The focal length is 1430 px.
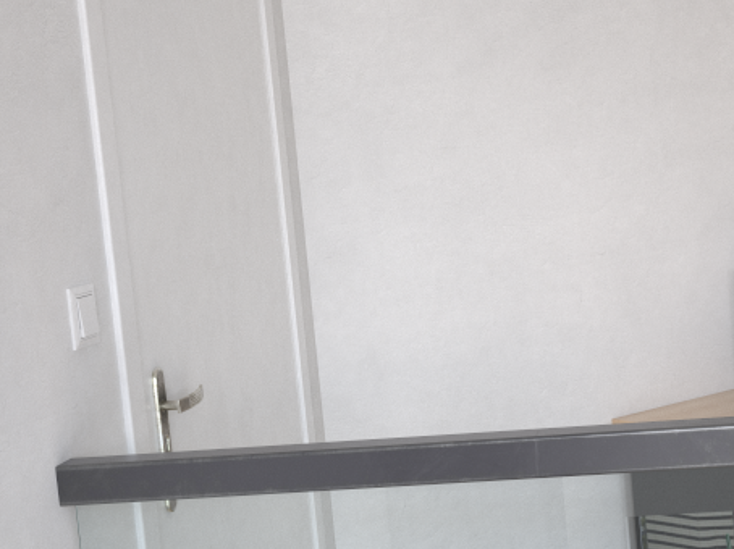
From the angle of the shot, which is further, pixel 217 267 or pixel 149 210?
pixel 217 267

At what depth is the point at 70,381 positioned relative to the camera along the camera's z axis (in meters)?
1.85

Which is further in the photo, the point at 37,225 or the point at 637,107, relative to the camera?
the point at 637,107

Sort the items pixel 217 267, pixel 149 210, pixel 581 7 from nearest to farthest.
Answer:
pixel 149 210 < pixel 217 267 < pixel 581 7

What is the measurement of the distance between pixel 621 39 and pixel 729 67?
397 millimetres

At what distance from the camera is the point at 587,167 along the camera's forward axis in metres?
3.49

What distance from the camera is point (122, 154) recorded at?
2079 mm

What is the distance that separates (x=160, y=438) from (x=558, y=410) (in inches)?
60.3

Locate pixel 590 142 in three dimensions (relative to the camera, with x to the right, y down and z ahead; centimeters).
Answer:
(55, -32, 350)

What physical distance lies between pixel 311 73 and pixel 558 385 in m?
0.99

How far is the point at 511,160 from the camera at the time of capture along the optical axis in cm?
336

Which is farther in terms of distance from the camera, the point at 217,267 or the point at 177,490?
the point at 217,267

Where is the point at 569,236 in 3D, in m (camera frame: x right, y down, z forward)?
(0.49, -0.09, 3.46)

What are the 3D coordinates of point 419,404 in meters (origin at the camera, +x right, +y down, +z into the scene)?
(0.12, 0.29, 3.22)

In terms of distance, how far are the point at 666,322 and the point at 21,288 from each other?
225 cm

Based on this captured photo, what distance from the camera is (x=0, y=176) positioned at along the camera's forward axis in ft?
5.61

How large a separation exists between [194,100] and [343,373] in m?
0.89

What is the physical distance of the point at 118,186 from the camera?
6.68ft

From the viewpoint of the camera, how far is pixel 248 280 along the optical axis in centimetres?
263

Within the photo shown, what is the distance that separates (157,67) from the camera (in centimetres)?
225

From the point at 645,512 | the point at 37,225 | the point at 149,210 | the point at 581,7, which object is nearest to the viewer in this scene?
the point at 645,512

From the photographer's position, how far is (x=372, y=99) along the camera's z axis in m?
3.15

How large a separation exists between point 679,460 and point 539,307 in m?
1.79
